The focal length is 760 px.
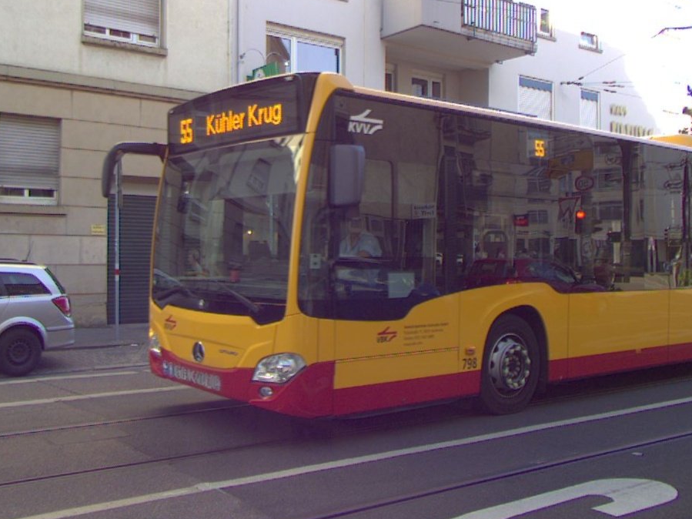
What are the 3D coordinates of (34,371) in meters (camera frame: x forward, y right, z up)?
(9.67, -4.13, -1.43)

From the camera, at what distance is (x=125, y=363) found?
10.6 metres

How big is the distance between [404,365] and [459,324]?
75cm

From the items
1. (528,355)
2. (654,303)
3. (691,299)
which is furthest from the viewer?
(691,299)

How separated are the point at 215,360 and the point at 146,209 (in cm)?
886

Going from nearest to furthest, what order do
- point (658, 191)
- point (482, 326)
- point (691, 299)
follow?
point (482, 326) < point (691, 299) < point (658, 191)

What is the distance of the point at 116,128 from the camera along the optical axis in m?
14.7

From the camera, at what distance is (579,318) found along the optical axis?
8226 mm

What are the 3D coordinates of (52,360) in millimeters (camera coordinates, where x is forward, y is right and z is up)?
(10561, -4239, -1403)

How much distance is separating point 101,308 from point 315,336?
31.2 ft

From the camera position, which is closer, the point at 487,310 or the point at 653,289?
the point at 487,310

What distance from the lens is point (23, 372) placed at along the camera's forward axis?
9702 mm

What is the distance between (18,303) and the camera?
389 inches

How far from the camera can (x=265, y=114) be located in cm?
719

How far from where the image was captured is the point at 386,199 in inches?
245

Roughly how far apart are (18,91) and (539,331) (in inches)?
411

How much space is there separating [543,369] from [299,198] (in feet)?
9.64

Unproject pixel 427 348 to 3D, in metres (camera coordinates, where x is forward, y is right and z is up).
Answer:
(6.62, 0.67, -0.73)

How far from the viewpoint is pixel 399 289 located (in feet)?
21.8

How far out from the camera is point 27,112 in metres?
13.8

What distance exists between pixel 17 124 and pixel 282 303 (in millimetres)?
9414

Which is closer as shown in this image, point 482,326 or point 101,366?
point 482,326

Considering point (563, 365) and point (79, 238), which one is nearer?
point (563, 365)
